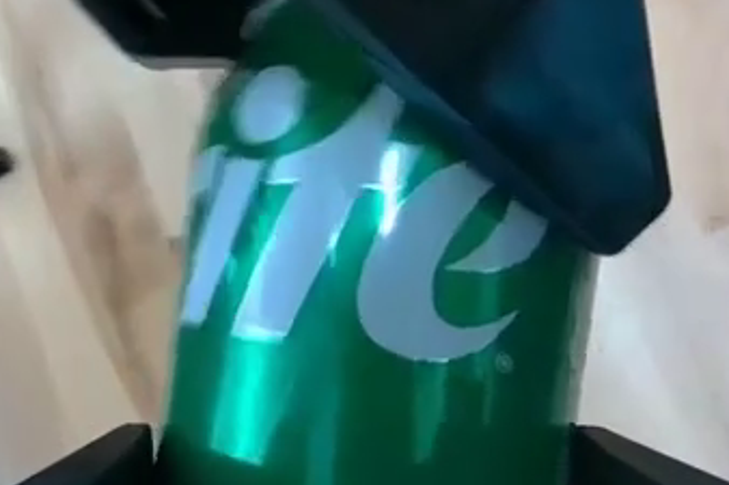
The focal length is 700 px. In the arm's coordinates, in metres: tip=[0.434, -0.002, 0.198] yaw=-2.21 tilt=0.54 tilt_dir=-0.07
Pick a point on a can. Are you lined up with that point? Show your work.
Can: pixel (369, 371)
Where the gripper would land: (364, 456)
Error right in the image ≈ 0.008 m
Error up in the image ≈ 0.012 m
Image right, in the arm's axes = (cos(yaw), sin(yaw)) = (cos(-2.21), sin(-2.21)) = (-0.597, -0.803)
Image up, in the arm's axes = (-sin(yaw), cos(yaw)) = (0.803, -0.597)
Move = error right · image right + error up · image up = 0.008 · (-0.597, -0.803) + 0.012 · (0.803, -0.597) = (0.005, -0.014) m
Goal = tip + move = (0.434, -0.002) + (0.005, -0.014) = (0.439, -0.016) m
Length of the move = √(0.005² + (-0.014)²) = 0.015 m
Lined up (within 0.02 m)? 0.015 < 0.02, so yes
